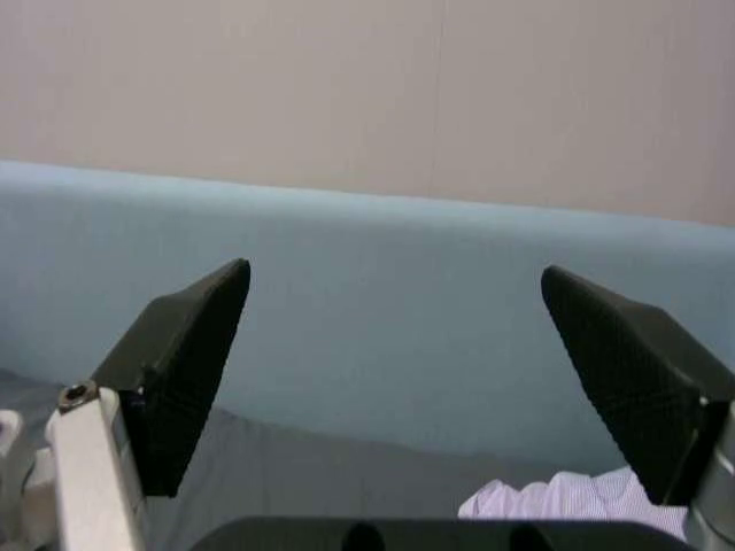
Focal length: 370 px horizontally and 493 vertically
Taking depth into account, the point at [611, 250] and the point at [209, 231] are 31 inches apart.
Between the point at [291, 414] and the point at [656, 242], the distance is 30 inches.
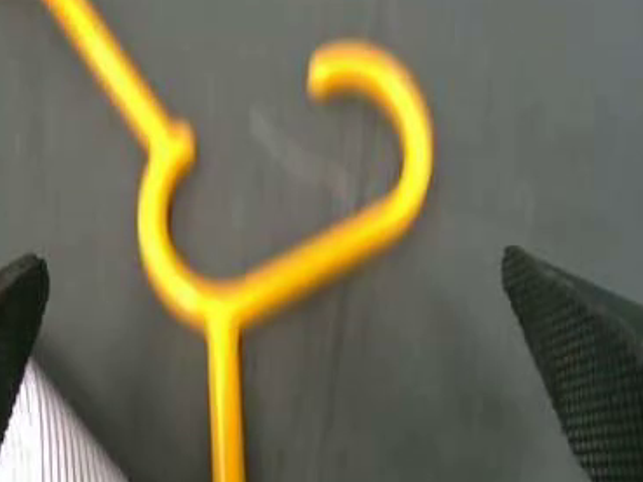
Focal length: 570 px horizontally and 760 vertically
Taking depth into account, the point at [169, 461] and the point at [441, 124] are 6 inches apart.
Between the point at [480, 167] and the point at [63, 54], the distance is 7 inches.
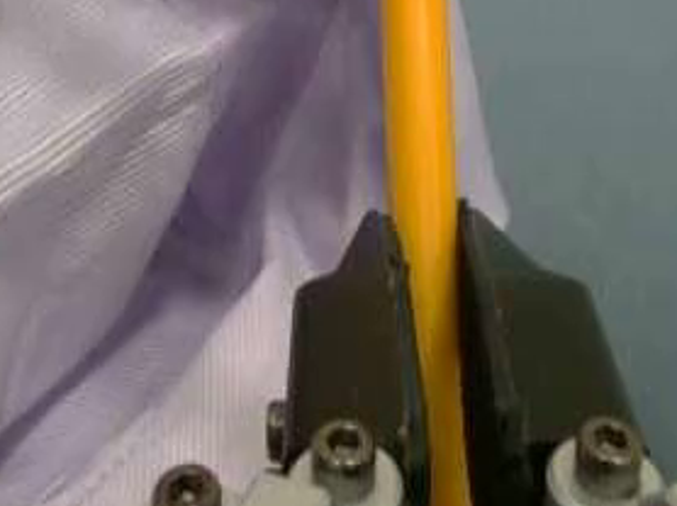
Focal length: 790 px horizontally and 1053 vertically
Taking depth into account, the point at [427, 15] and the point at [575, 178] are 18 inches apart.
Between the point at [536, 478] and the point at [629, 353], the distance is 20 inches.
